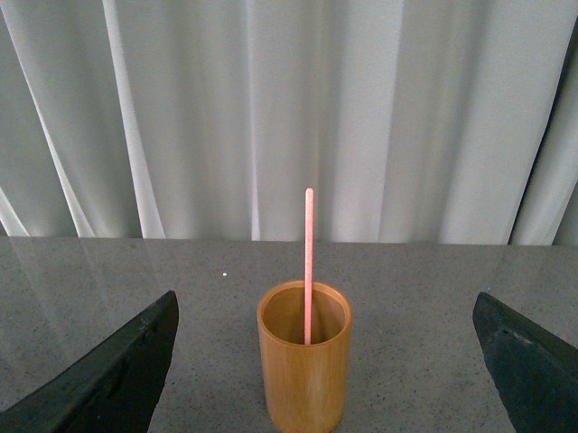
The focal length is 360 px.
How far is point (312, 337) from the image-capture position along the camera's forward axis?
0.362 meters

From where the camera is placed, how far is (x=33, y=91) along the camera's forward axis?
508mm

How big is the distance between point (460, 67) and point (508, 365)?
527mm

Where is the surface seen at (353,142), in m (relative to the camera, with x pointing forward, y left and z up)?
(0.556, -0.099, 0.121)

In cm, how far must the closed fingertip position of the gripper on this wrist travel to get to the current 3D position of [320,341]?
28.3

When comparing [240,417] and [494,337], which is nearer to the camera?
[494,337]

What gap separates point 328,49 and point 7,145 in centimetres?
54.0

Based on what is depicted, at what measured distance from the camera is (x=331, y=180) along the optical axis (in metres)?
0.610

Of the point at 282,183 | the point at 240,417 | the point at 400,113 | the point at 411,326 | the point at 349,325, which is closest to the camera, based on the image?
the point at 349,325

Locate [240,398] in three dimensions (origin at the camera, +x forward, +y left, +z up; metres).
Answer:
(0.384, 0.053, -0.190)

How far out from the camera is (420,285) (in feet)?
1.781

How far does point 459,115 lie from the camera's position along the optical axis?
54.2 cm

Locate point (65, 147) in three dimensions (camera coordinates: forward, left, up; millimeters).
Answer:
(564, 355, 117)

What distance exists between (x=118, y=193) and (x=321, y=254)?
1.240 feet

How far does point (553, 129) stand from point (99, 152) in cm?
71.9

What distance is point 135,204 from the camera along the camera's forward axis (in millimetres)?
667

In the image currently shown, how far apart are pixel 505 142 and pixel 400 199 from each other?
177mm

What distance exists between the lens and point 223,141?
59.9 centimetres

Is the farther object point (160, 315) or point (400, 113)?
point (400, 113)

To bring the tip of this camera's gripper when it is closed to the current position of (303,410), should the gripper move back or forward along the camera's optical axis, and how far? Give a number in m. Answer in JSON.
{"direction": "forward", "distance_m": 0.222}

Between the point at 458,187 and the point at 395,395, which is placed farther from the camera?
the point at 458,187

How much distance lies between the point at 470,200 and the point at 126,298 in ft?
1.864

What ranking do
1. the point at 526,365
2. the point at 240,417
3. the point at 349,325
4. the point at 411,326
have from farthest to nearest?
1. the point at 411,326
2. the point at 240,417
3. the point at 349,325
4. the point at 526,365

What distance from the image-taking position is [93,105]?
1.844 ft

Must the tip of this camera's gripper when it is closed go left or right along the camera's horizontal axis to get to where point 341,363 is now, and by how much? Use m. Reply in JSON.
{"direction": "right", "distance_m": 0.037}

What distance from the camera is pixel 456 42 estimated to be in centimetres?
48.8

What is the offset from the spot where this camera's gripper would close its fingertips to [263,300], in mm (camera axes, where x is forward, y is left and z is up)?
(228, 32, -50)
